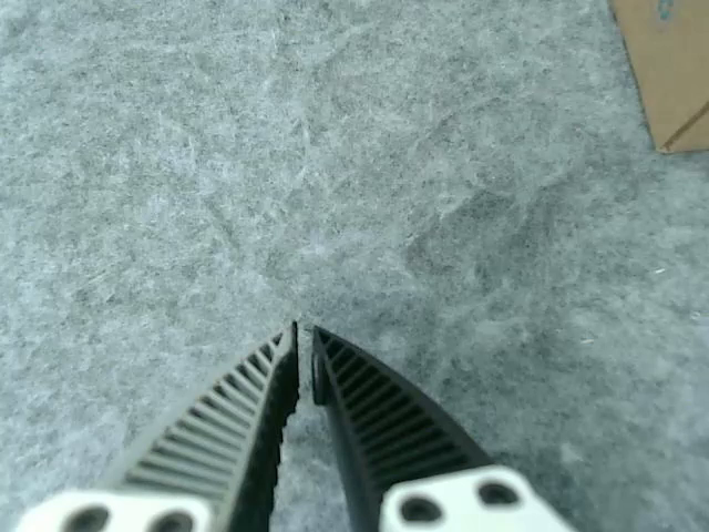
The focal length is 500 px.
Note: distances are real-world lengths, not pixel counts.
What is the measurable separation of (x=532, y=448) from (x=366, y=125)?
0.115 metres

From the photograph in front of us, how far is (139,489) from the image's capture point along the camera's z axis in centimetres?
7.7

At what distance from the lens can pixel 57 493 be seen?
0.474 ft

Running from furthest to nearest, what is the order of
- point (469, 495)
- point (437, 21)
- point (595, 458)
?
1. point (437, 21)
2. point (595, 458)
3. point (469, 495)

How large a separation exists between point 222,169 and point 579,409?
0.135 m

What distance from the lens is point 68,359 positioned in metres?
0.156

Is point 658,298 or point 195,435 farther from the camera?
point 658,298

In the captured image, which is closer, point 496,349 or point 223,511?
point 223,511

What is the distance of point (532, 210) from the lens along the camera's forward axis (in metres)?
0.162

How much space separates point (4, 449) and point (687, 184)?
0.229m

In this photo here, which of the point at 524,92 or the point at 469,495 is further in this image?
the point at 524,92

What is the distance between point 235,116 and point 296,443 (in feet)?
0.367

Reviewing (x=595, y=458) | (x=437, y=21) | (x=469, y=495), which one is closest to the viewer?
(x=469, y=495)

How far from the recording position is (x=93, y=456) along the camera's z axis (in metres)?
0.147

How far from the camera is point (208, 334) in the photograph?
0.155 m

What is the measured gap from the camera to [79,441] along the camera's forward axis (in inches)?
5.85

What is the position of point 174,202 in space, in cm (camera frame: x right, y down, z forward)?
(-6.0, -2.3, 16.8)

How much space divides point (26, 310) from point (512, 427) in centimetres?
15.5

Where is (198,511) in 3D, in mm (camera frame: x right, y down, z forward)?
(-21, 33, 68)

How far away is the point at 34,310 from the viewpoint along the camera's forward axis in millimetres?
161

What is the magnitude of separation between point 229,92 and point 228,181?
0.116 feet

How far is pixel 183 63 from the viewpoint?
18.4cm

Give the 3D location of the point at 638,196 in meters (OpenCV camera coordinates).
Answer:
(0.092, -0.023, 0.162)
